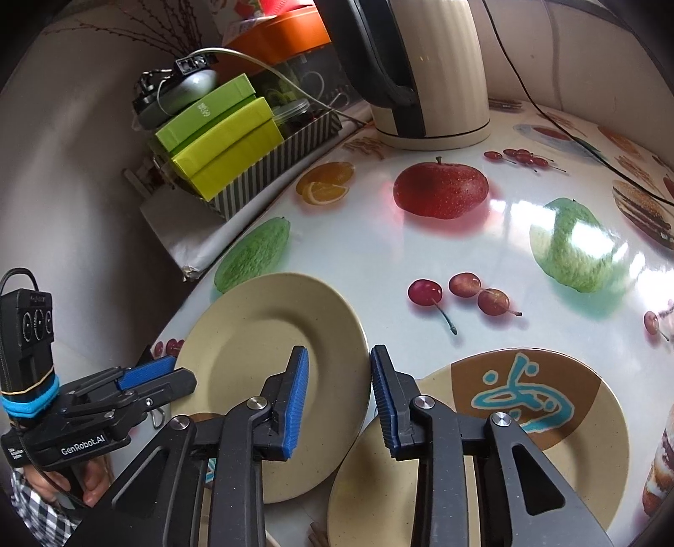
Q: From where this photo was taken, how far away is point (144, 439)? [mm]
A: 159
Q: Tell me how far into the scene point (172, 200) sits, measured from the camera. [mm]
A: 487
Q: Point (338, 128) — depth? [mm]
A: 338
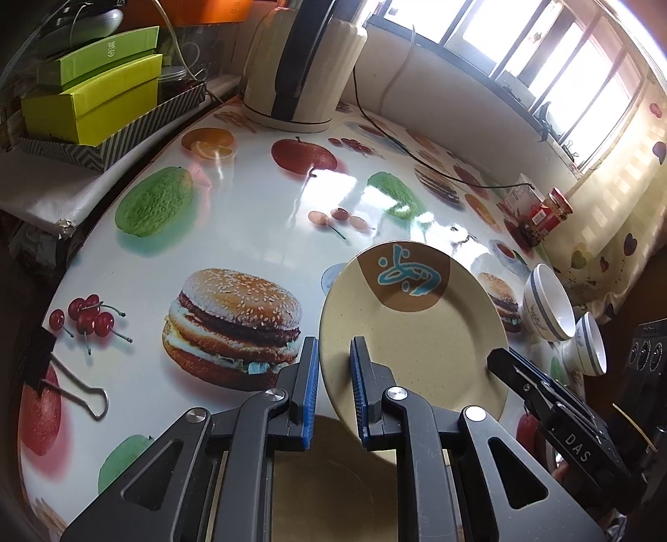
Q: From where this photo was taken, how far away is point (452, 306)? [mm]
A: 169
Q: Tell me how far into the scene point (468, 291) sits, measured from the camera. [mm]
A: 172
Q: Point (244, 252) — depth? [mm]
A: 192
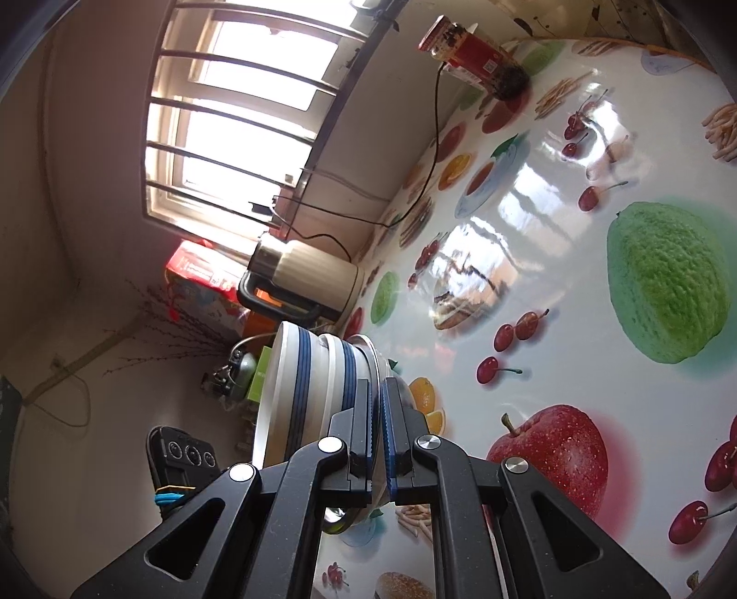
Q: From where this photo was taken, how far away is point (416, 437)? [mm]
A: 79
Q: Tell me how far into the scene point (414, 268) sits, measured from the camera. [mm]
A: 368
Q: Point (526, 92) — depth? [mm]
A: 225
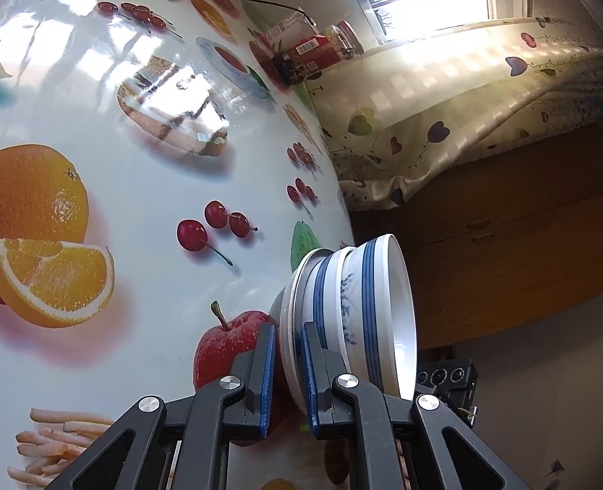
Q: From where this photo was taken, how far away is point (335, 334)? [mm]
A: 113
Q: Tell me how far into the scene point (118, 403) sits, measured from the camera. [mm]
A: 70
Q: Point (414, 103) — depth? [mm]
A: 479
